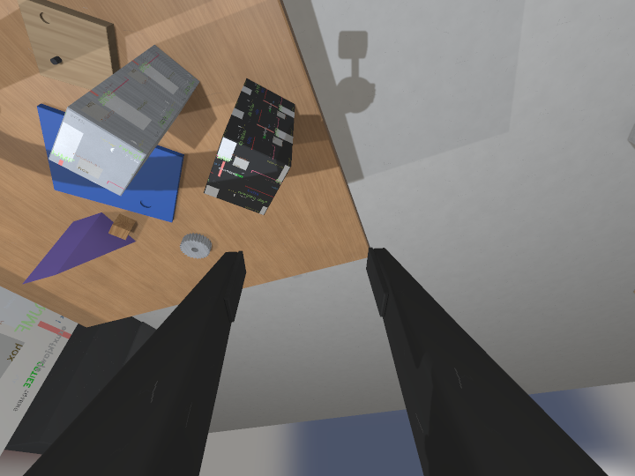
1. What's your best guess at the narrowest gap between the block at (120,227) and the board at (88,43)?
about 20 centimeters
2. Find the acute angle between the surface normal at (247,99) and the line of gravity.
about 90 degrees
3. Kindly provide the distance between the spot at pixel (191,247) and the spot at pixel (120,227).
about 11 centimeters
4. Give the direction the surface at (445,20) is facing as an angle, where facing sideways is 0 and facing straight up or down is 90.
about 90 degrees
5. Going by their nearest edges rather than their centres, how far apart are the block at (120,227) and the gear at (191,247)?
about 8 centimeters
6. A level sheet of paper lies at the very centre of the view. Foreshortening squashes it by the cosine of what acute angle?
about 46 degrees
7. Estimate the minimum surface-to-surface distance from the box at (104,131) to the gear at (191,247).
about 21 centimeters
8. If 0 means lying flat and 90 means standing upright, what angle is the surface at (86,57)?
about 0 degrees
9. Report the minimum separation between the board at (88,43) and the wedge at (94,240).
about 21 centimeters
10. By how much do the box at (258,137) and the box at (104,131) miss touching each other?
about 4 centimeters
